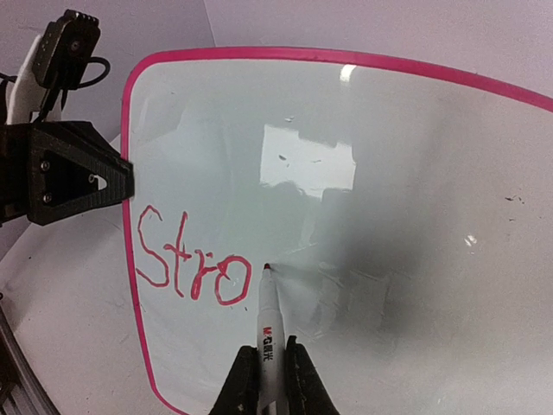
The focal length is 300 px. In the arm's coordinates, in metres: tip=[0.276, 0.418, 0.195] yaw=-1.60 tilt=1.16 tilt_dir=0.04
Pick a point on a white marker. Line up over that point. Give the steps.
White marker: pixel (266, 324)
Where the gripper would land: (304, 392)
Error right in the image ≈ -0.003 m
Error up in the image ≈ 0.010 m
Image right, in the arm's axes = (cos(yaw), sin(yaw)) = (cos(-1.60), sin(-1.60)) = (-0.029, -1.000)
Image up, in the arm's axes = (-sin(yaw), cos(yaw)) = (1.000, -0.029)
Move = error right × image right + error up × image up = -0.003 × (-0.029, -1.000) + 0.010 × (1.000, -0.029) = (0.010, 0.003) m
Goal = tip + move = (0.276, 0.418) + (0.010, 0.003) = (0.286, 0.421) m
Distance to move = √(0.010² + 0.003²) = 0.010 m
Lined up already (within 0.02 m)? 0.010 < 0.02, so yes
